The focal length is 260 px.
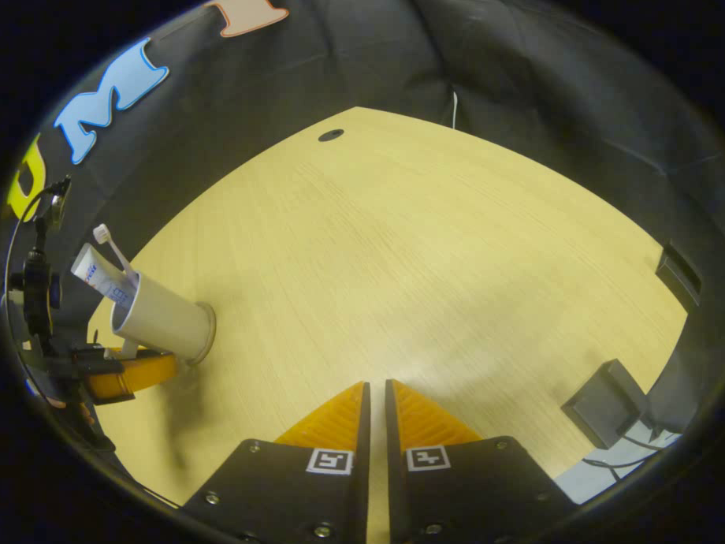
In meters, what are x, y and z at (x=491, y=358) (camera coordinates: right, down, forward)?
(0.090, 0.066, 0.156)

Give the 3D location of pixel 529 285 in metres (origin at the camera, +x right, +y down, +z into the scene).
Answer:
(0.133, 0.009, 0.177)

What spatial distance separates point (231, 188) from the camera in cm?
46.3

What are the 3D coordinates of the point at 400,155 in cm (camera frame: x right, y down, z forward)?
(5.4, -19.1, 33.9)

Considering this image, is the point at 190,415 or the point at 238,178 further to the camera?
the point at 238,178

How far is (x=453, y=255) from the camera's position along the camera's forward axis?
21.7 centimetres

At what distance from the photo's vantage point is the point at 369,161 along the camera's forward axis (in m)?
0.35

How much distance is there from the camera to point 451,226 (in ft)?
0.77

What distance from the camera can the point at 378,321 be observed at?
202 millimetres

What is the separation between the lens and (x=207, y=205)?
1.522 feet

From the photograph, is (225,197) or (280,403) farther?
(225,197)

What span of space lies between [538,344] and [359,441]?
14.5 centimetres

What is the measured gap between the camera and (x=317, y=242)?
0.914 feet

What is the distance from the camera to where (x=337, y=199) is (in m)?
0.32

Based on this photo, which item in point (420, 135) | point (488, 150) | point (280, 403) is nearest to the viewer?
point (280, 403)

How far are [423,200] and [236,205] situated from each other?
323 mm

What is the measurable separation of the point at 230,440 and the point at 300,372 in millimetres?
114

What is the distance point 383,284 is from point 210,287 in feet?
0.76

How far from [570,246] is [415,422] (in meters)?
0.22

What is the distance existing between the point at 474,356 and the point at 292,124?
2.095 feet

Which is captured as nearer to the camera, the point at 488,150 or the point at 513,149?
the point at 488,150

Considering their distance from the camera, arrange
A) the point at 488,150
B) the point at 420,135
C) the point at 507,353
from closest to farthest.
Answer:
1. the point at 507,353
2. the point at 488,150
3. the point at 420,135

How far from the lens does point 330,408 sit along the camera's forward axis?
0.11 m
